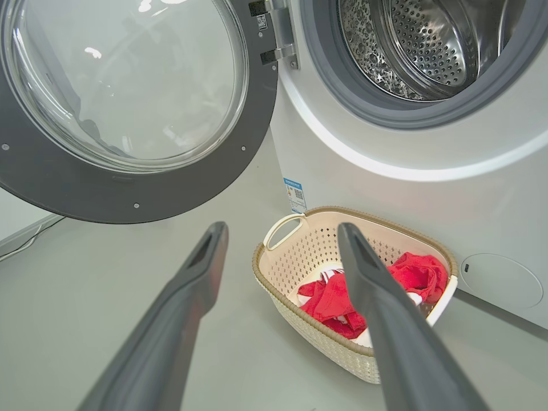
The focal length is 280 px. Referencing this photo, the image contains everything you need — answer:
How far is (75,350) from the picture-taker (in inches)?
22.18

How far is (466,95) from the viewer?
0.321m

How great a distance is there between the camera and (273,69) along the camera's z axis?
18.24 inches

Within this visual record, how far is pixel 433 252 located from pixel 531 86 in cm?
23.8

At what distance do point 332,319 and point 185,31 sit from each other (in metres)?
0.445

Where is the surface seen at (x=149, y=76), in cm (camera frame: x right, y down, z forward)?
(-15.4, -15.8, 34.1)

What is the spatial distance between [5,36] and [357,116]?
17.78 inches

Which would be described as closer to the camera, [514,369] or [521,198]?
[521,198]

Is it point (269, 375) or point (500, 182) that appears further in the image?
point (269, 375)

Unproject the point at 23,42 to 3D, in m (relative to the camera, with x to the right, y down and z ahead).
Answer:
(-0.258, -0.168, 0.272)

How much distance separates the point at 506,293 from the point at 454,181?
0.191 meters

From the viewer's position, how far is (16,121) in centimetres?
30.0

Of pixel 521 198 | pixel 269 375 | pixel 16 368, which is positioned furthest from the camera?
pixel 16 368

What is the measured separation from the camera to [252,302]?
0.567 metres

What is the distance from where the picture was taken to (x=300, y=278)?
0.566 meters

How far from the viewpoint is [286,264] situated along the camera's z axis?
53.4cm

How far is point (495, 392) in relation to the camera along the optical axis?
1.195 ft

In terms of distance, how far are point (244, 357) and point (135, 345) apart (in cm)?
48.2

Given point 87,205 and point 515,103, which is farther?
point 87,205

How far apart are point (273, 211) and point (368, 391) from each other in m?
0.491

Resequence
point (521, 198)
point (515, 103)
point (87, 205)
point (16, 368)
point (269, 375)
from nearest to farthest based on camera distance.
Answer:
point (515, 103)
point (521, 198)
point (87, 205)
point (269, 375)
point (16, 368)

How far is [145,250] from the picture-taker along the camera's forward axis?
78.0 centimetres

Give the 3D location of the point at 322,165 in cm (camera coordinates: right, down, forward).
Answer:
(9.5, -7.6, 55.0)
